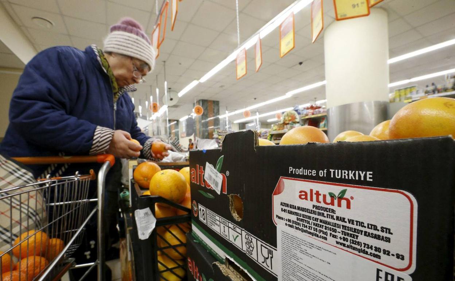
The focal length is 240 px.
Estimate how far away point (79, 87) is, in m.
0.887
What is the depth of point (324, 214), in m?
0.300
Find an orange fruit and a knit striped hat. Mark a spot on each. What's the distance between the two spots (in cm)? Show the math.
Orange fruit: at (304, 135), depth ≈ 48.7 cm
Knit striped hat: at (130, 41), depth ≈ 98.4 cm
Gap in the image plane ≈ 67.0 cm
Depth gap = 98.4 - 48.7 = 49.7 cm
Straight-line distance = sqrt(gap in the image plane^2 + depth gap^2) = sqrt(67.0^2 + 49.7^2) = 83.4 cm
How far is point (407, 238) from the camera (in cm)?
25.2
